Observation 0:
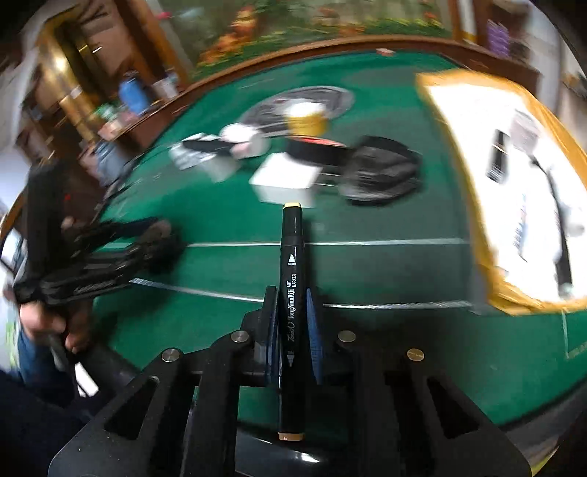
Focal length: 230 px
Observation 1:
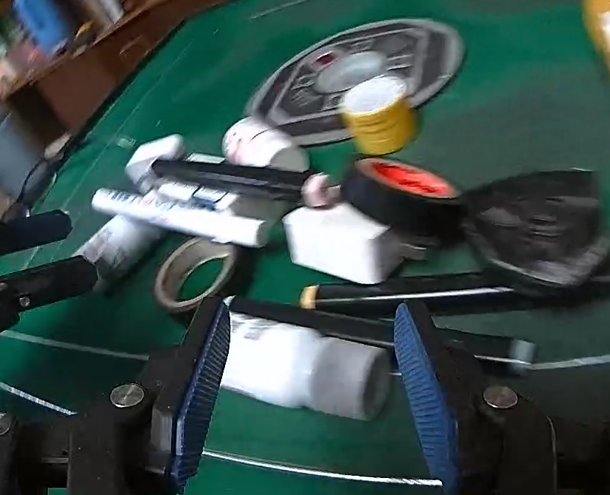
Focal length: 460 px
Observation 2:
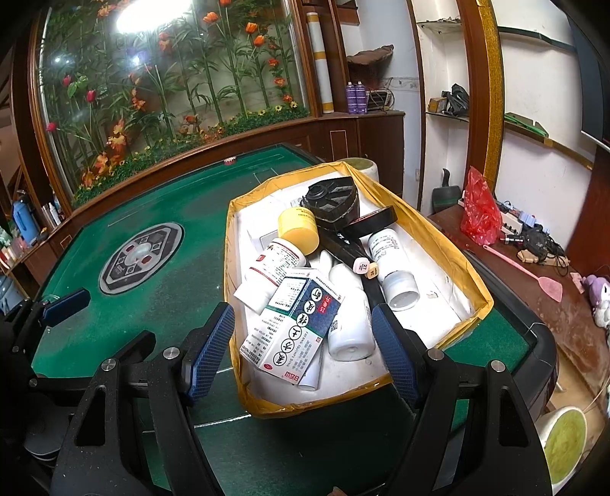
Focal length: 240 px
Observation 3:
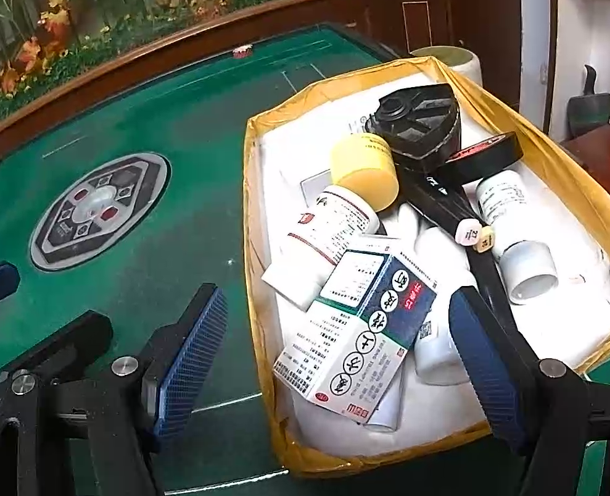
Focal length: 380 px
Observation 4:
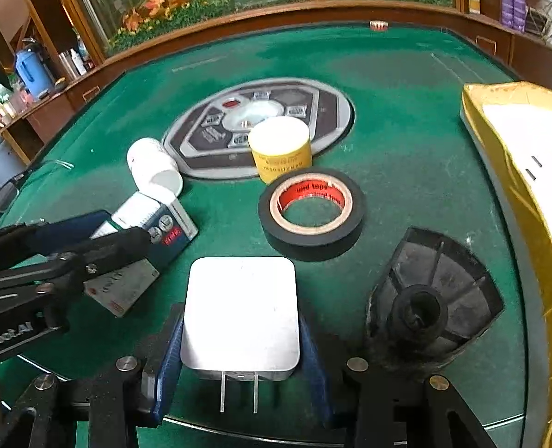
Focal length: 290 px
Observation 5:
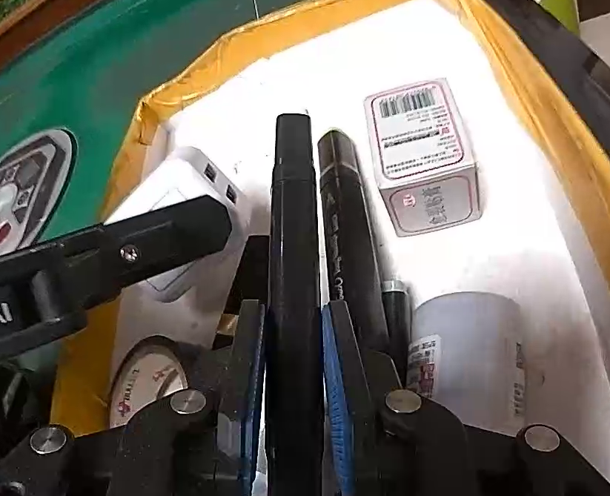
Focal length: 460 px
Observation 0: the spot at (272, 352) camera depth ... 7.2 cm
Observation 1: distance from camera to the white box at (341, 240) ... 19.9 cm
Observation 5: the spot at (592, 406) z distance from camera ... 11.5 cm
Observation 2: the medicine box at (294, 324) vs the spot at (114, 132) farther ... the spot at (114, 132)
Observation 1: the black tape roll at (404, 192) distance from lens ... 18.7 cm
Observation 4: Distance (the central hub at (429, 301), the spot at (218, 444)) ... 10.5 cm
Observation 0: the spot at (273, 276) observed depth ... 15.6 cm
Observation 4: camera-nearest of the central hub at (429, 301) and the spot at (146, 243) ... the central hub at (429, 301)
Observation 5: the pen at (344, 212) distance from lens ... 16.7 cm
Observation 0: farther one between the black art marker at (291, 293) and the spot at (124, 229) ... the spot at (124, 229)
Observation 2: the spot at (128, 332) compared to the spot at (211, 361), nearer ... the spot at (211, 361)
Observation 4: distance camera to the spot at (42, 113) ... 113.8 cm
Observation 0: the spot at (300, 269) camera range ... 12.3 cm
